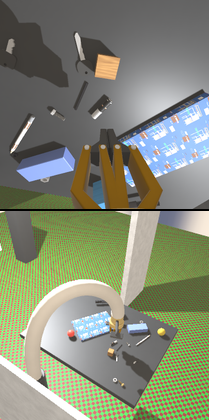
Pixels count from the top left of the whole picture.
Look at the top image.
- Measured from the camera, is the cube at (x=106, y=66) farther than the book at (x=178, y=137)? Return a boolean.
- False
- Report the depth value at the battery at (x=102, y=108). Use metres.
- Around 0.186 metres
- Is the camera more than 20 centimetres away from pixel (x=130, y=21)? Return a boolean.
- False
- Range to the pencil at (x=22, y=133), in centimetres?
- Around 19.8 centimetres
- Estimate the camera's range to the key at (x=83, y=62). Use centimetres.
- Around 15.5 centimetres
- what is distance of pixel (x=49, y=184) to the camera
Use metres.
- Around 0.294 metres
